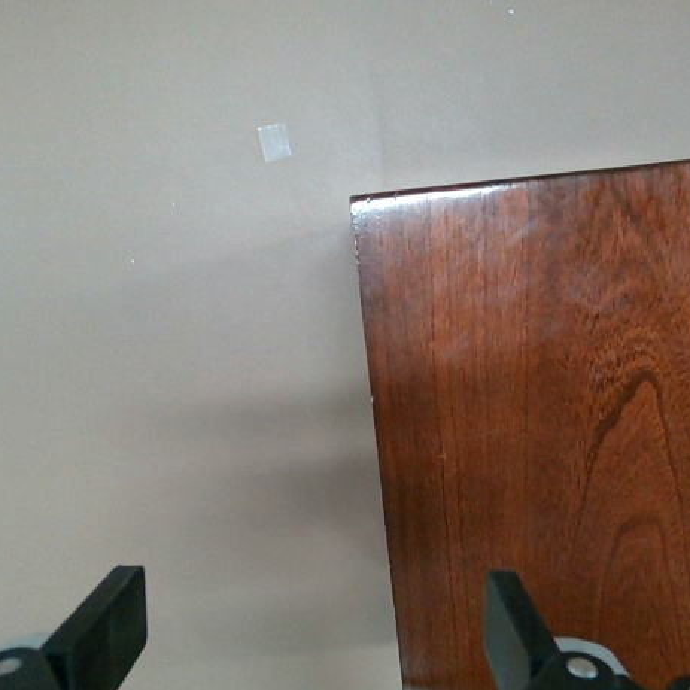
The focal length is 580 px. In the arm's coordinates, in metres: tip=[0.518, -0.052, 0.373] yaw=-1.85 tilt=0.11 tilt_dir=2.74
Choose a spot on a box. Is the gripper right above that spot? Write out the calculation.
Box: pixel (602, 419)
Where the gripper would land: (347, 349)
Error right in the picture ≈ 0.153 m
Error up in the picture ≈ -0.007 m
Picture right, in the arm's axes = (cos(yaw), sin(yaw)) = (cos(-1.85), sin(-1.85)) = (-0.276, -0.961)
Picture up, in the arm's axes = (-sin(yaw), cos(yaw)) = (0.961, -0.276)
Move = error right × picture right + error up × picture up = 0.153 × (-0.276, -0.961) + (-0.007) × (0.961, -0.276) = (-0.049, -0.145) m
New position = tip + move = (0.518, -0.052) + (-0.049, -0.145) = (0.469, -0.197) m
Length of the move = √((-0.049)² + (-0.145)²) = 0.153 m
Lined up (within 0.02 m)? 0.153 ≥ 0.02, so no
